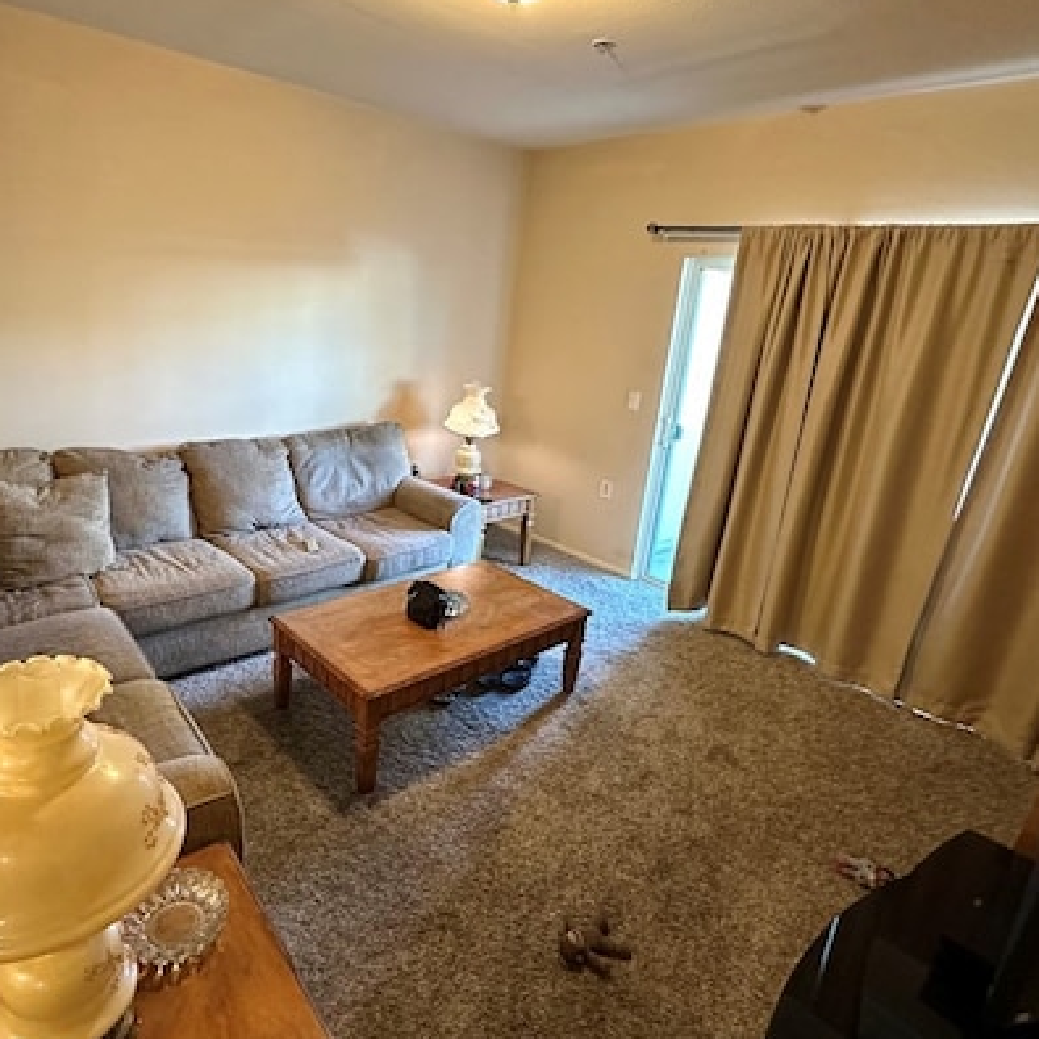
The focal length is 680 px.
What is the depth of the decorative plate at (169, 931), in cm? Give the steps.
Endpoints: (138, 966), (223, 881)
True size ≈ 20.1 cm
Size in the image = √((223 − 138)² + (966 − 881)²) = 120 px
Depth = focal length × true size / size in the image = 680 × 20.1 / 120 = 113.9 cm
